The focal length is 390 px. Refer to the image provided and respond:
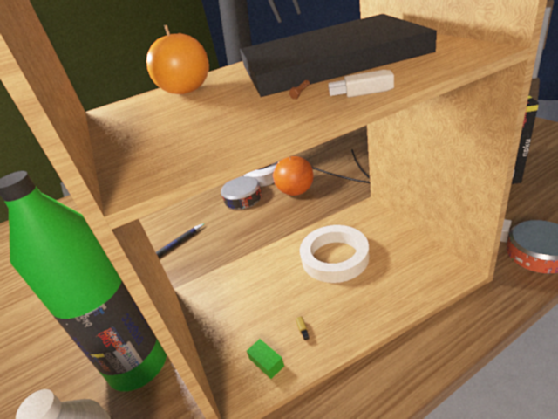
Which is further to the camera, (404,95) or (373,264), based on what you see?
(373,264)

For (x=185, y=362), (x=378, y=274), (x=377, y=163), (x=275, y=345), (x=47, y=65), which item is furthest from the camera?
(x=377, y=163)

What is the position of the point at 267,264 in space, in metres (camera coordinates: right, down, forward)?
(-0.020, 0.093, 0.651)

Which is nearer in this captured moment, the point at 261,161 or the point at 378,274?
the point at 261,161

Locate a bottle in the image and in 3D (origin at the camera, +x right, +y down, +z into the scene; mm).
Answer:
[79,285], at (-212, 80, 412)

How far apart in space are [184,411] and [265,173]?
505mm

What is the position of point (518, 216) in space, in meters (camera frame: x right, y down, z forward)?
(0.401, 0.011, 0.649)

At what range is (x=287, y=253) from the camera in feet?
2.18

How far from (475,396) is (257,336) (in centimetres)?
114.5

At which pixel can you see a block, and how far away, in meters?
(265,358), 0.487 meters

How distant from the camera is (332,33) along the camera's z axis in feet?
1.50

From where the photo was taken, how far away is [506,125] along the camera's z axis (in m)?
0.42

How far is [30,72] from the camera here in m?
0.22

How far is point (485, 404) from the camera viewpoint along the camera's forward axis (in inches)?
50.92

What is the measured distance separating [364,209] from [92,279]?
0.48 m

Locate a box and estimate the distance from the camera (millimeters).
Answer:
[335, 51], 393 millimeters

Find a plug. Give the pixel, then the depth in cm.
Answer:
(364, 84), 33.9 cm

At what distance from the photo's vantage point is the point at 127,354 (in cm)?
48.5

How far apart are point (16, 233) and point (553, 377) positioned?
161.8cm

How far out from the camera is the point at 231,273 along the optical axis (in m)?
0.65

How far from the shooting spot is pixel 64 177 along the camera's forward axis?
236 millimetres
